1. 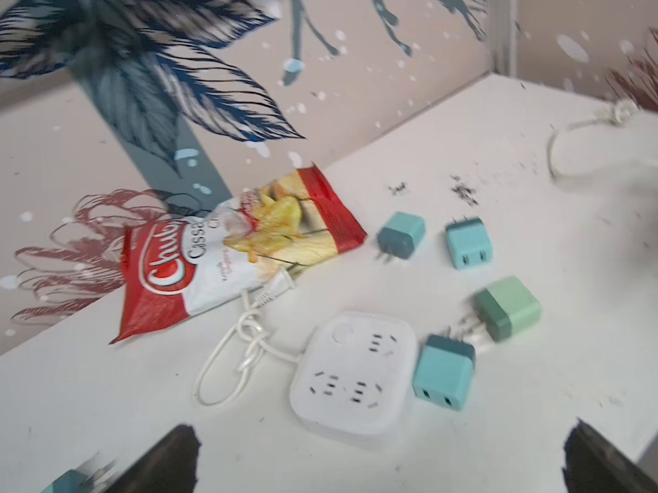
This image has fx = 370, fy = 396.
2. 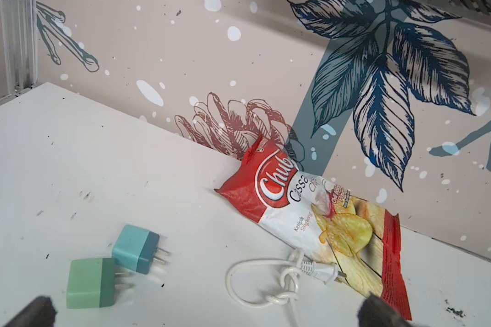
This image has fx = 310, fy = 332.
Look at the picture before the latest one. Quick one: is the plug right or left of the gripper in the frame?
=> right
